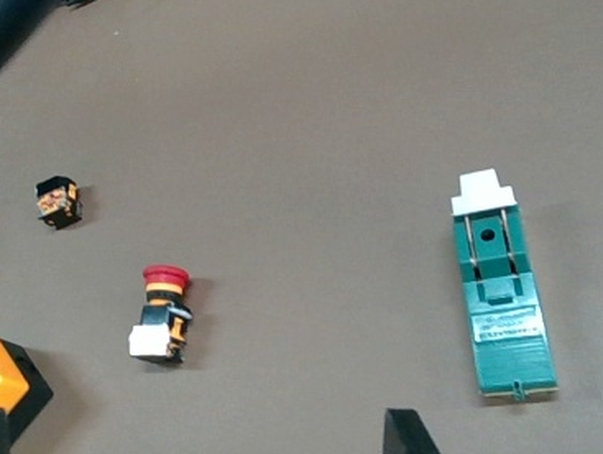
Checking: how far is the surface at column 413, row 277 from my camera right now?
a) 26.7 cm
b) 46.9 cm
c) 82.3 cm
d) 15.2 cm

b)

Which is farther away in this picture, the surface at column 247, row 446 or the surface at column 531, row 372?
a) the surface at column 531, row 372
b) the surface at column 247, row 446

b)

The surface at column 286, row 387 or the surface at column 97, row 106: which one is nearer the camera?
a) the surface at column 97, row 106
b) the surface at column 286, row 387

b)

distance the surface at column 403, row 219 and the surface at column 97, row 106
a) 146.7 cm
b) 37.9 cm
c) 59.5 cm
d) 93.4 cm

b)

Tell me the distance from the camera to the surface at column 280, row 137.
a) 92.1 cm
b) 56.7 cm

b)

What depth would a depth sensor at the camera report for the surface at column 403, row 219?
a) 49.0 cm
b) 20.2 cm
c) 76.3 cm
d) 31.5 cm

a)

